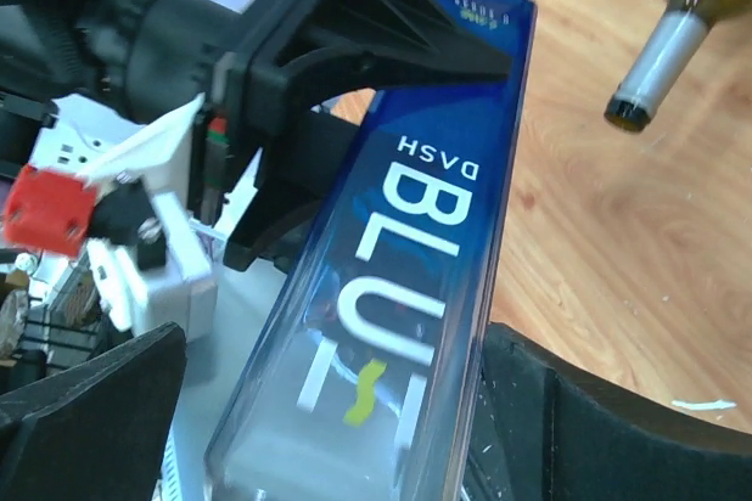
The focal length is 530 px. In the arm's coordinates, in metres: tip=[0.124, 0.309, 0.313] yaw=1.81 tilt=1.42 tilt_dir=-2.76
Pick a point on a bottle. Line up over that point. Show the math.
Bottle: at (690, 7)
Going straight down, the gripper lands at: (333, 335)
Gap right in the picture ≈ 0.114 m
Gap up in the picture ≈ 0.234 m
Picture right, in the arm's axes = (cos(yaw), sin(yaw)) = (cos(1.81), sin(1.81)) = (-0.237, 0.972)
Picture up, in the arm's axes = (-sin(yaw), cos(yaw)) = (-0.972, -0.237)
Move = gap right × picture right + gap up × picture up = 0.114 × (-0.237, 0.972) + 0.234 × (-0.972, -0.237) = (-0.254, 0.055) m
Target = tip + move = (0.124, 0.309) + (-0.254, 0.055) = (-0.130, 0.364) m
Length of the move = √((-0.254)² + 0.055²) = 0.260 m
Lined up before the move (within 0.02 m)? 0.260 ≥ 0.02, so no
